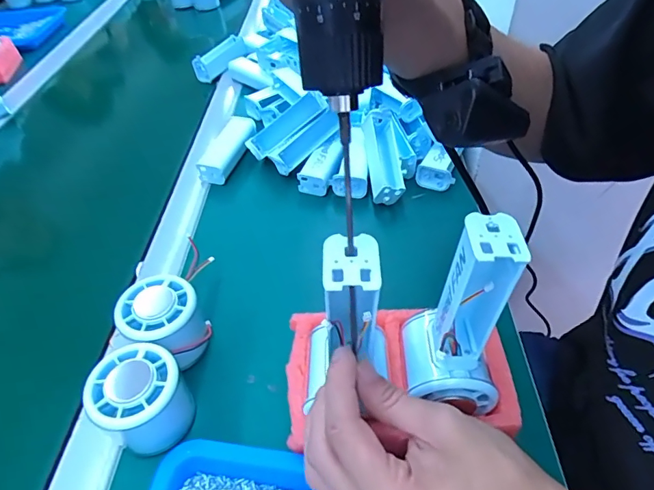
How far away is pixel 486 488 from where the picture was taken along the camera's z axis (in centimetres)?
18.9

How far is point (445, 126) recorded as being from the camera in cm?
22.4

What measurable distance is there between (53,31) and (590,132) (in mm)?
1091

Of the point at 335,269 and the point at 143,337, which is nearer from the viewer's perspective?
the point at 335,269

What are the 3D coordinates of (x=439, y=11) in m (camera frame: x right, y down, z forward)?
(0.055, -0.114, 0.216)

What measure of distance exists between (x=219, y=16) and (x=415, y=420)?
109.6cm

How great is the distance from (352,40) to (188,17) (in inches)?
41.71

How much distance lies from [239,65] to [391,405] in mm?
604

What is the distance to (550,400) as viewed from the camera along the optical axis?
40.7 centimetres

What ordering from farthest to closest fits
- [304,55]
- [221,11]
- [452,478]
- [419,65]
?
[221,11], [419,65], [452,478], [304,55]

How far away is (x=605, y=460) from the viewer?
0.330 m

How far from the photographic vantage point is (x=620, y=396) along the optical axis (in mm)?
279

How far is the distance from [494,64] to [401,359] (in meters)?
0.186

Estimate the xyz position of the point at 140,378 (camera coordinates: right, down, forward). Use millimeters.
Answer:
(-119, 85, 282)

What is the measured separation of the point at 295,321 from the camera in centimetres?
32.5

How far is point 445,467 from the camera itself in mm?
191

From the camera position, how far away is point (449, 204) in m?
0.483

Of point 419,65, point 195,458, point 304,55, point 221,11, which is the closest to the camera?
point 304,55

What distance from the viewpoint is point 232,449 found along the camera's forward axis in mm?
282

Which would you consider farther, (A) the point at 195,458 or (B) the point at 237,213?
(B) the point at 237,213

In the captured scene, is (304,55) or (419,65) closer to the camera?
(304,55)

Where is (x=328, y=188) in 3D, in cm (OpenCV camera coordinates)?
(0.1, -6.2, 48.6)

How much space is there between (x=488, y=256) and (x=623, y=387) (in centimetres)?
16.0
